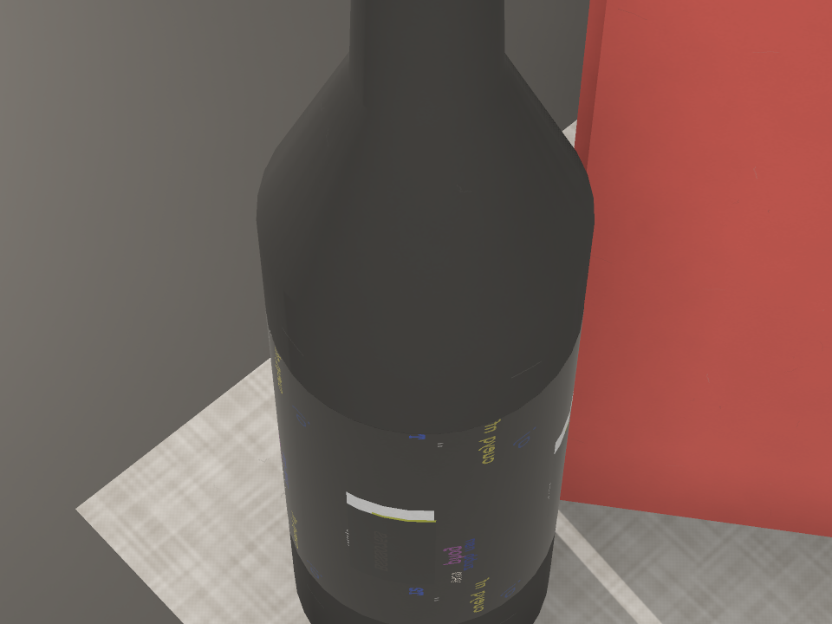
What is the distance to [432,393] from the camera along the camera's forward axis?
0.486 metres

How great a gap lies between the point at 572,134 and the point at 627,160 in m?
0.224

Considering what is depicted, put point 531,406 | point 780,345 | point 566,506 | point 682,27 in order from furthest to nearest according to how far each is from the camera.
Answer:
point 566,506
point 780,345
point 531,406
point 682,27

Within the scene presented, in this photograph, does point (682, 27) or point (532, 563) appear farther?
point (532, 563)

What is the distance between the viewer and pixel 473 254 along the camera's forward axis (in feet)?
1.503

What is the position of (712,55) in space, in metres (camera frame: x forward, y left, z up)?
(0.473, -0.064, 0.055)

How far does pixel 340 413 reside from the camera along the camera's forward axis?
505 mm

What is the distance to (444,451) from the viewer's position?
50.9 centimetres

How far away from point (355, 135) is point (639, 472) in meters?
0.222

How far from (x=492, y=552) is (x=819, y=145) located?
0.142 meters

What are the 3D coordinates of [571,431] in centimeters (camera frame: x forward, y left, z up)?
(62.3, -4.4, -3.4)

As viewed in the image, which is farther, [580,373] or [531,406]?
[580,373]

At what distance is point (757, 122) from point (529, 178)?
63 millimetres

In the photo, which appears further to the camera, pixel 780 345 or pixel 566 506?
pixel 566 506

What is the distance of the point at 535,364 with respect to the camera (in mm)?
493

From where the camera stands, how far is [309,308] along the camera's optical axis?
1.559 ft

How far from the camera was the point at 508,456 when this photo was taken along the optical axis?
52.3 centimetres

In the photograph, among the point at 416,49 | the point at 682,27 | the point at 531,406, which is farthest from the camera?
the point at 531,406

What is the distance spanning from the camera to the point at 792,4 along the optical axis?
1.492ft

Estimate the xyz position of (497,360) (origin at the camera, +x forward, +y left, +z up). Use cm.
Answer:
(48.0, -1.8, -1.1)

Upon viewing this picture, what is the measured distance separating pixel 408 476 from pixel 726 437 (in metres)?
0.129

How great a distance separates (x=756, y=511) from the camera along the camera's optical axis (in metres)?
0.647
